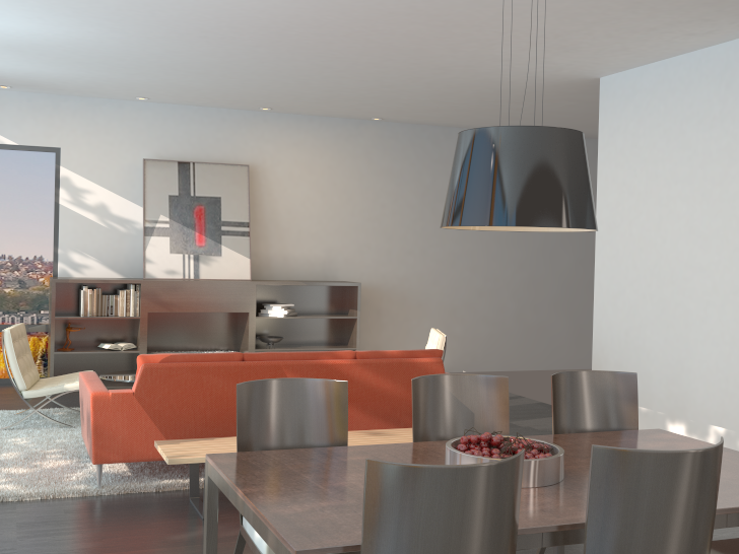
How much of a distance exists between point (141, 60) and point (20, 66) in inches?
50.2

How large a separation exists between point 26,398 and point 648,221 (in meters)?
5.26

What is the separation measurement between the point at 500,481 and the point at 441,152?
9349 mm

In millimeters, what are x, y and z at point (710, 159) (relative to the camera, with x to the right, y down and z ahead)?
(2588, -892, 6882)

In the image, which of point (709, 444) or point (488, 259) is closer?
point (709, 444)

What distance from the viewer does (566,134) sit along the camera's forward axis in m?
3.09

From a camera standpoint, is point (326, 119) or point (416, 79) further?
point (326, 119)

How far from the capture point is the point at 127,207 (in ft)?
32.9

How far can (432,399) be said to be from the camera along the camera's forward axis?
13.1 feet

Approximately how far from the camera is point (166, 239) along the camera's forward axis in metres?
9.91

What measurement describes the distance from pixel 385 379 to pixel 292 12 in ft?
8.49

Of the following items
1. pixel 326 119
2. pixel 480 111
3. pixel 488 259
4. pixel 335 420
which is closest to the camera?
pixel 335 420

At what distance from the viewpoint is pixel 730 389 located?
263 inches

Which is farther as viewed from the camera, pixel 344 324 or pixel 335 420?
pixel 344 324

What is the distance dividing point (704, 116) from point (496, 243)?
16.4ft

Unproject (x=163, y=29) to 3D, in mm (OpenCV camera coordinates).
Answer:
(-1548, -1862, 6722)

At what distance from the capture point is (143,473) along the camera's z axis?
5.84 meters

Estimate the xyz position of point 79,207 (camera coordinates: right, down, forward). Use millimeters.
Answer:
(-3190, -765, 9834)

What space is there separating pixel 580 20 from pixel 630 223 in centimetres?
216

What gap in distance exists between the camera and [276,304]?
10097 mm

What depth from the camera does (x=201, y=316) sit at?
9.71m

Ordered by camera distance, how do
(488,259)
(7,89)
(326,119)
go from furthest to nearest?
(488,259)
(326,119)
(7,89)

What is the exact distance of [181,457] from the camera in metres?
4.94
